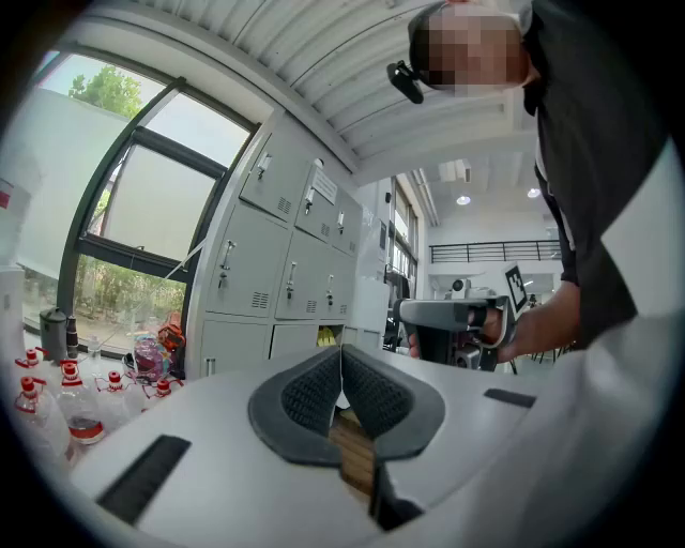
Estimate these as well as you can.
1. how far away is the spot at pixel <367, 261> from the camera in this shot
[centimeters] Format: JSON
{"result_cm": 151.5}
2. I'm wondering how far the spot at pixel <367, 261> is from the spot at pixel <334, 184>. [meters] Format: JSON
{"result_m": 0.761}
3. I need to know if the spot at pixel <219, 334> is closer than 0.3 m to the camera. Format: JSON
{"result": false}
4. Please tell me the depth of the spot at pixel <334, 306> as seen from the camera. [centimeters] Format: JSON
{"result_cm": 102.2}
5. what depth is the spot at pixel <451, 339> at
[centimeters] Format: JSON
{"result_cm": 15.8}
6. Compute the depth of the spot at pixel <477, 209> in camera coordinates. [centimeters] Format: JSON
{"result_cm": 525.2}
